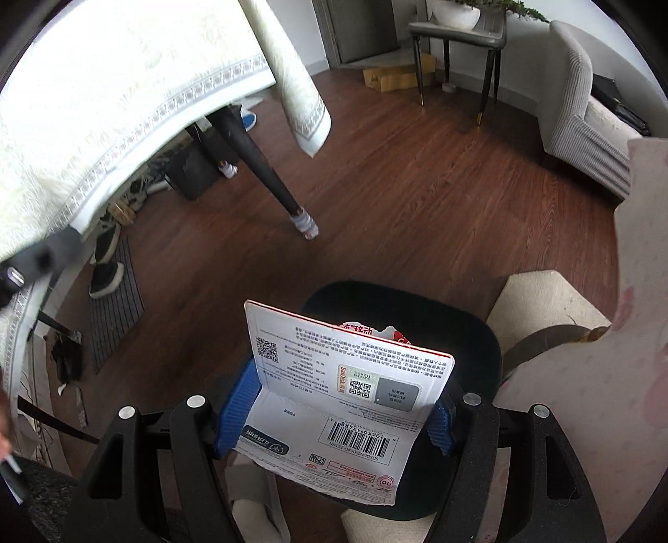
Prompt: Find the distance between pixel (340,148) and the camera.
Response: roughly 871 mm

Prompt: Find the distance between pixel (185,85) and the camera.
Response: roughly 210 mm

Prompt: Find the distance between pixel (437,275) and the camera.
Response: roughly 566 mm

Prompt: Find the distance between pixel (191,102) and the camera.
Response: roughly 233 mm

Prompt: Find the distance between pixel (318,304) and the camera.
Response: roughly 285 mm

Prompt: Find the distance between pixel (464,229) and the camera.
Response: roughly 609 mm

